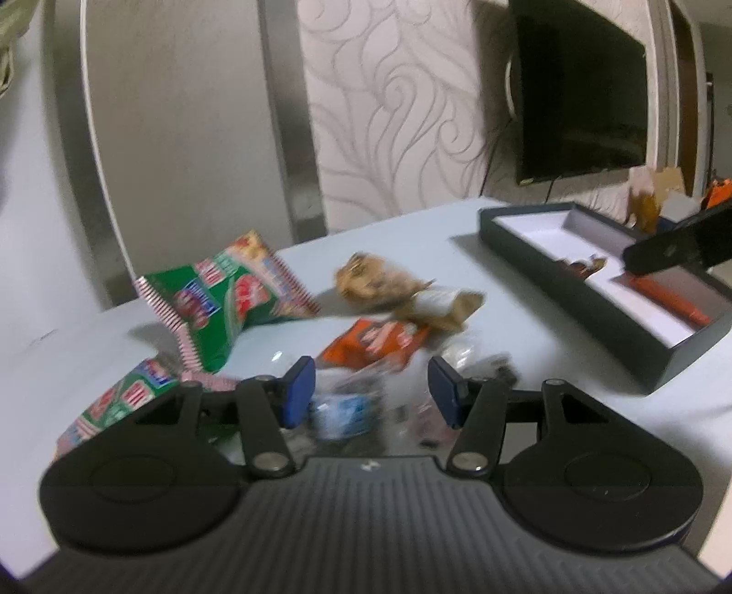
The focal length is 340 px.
Operator: Point (x=143, y=106): more than 90 cm from the lens or not?
Robot: No.
Operator: Please verify whether the lens is less than 50 cm from point (x=556, y=75).
Robot: No.
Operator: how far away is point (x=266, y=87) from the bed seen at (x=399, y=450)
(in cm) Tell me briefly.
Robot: I don't see the bed anywhere in the frame.
